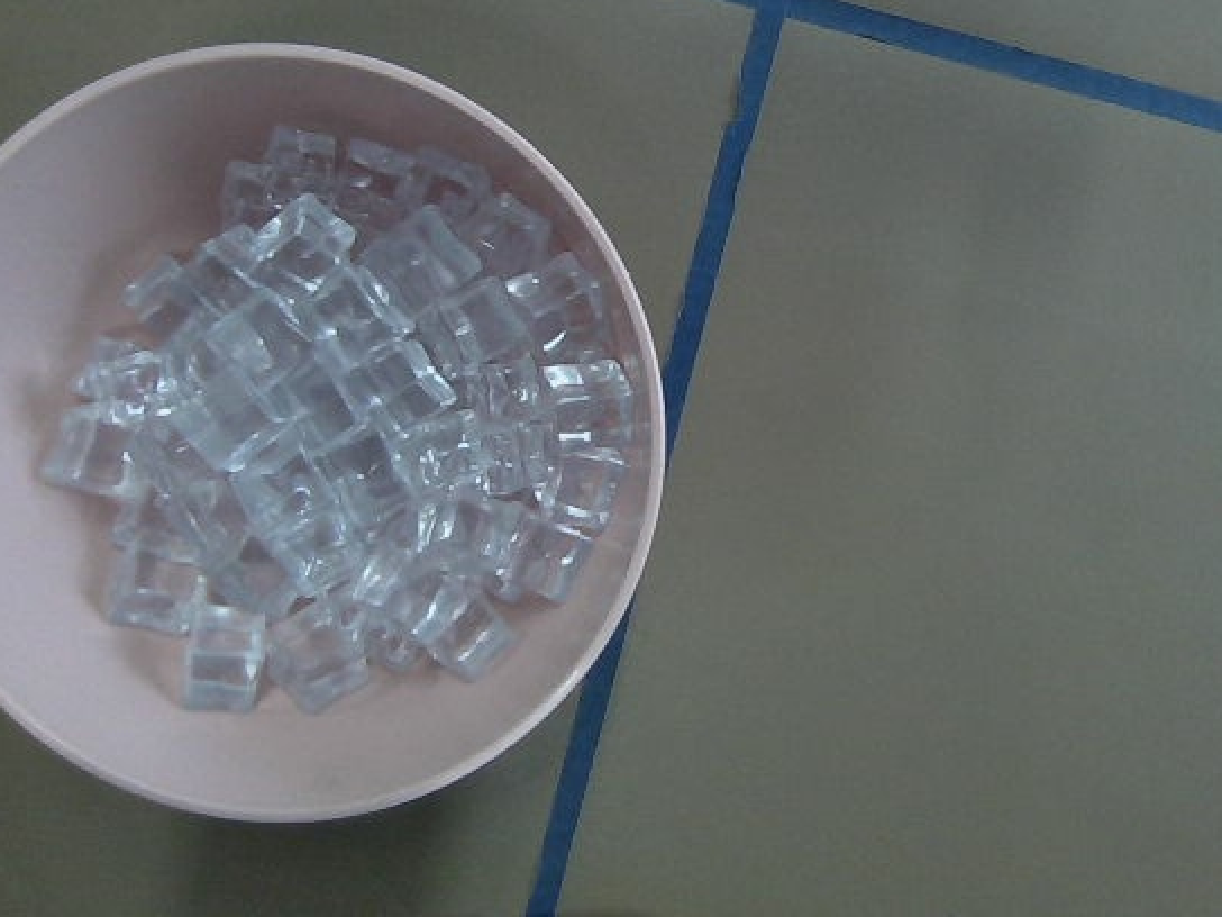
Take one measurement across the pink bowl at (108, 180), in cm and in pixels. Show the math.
True span ≈ 20.1 cm
Opposite edges: (327, 50), (327, 816)
Span in the image = 816 - 50 = 766 px
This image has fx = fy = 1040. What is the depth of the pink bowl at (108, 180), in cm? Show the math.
Distance = focal length × true span / span in the image = 1040 × 20.1 / 766 = 27.3 cm
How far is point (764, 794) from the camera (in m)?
0.375
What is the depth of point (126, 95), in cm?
26.7
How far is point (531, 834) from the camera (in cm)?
37.3
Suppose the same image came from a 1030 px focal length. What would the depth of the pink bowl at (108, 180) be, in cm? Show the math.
Distance = focal length × true span / span in the image = 1030 × 20.1 / 766 = 27.0 cm
